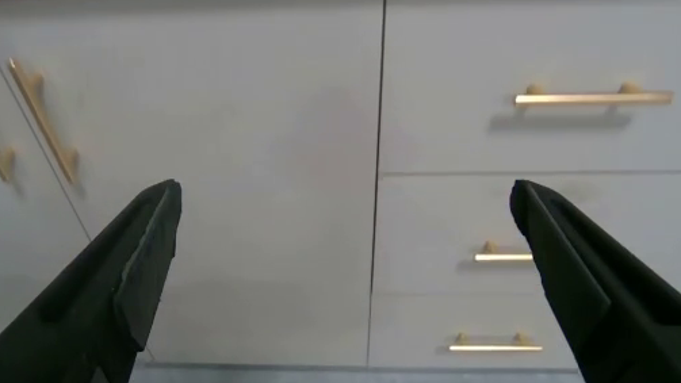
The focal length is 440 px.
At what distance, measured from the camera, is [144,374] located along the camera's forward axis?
87.1cm

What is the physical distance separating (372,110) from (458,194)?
15.3 centimetres

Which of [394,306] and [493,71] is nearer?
[493,71]

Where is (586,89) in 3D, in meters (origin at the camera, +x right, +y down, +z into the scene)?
(0.239, -0.099, 0.449)

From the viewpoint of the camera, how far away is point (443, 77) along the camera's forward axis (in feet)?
1.425

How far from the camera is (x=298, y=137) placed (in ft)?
1.558

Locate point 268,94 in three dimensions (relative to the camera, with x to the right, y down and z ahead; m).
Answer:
(-0.072, -0.097, 0.443)

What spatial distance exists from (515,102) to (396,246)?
22.9cm

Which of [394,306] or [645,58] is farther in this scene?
[394,306]

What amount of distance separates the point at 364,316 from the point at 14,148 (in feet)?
1.680

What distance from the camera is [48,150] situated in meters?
0.498

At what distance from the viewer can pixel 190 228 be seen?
568 millimetres

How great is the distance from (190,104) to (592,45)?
385 mm

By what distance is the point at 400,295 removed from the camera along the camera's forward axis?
64.7 cm

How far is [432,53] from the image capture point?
41.8 cm

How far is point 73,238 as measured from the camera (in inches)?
23.27

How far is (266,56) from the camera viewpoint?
41.8 cm

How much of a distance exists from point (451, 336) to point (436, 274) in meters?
0.163

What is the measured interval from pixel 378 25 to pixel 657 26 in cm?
24.5

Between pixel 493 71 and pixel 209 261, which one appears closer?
pixel 493 71

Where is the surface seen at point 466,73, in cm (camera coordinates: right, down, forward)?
(11.8, -11.1, 43.2)
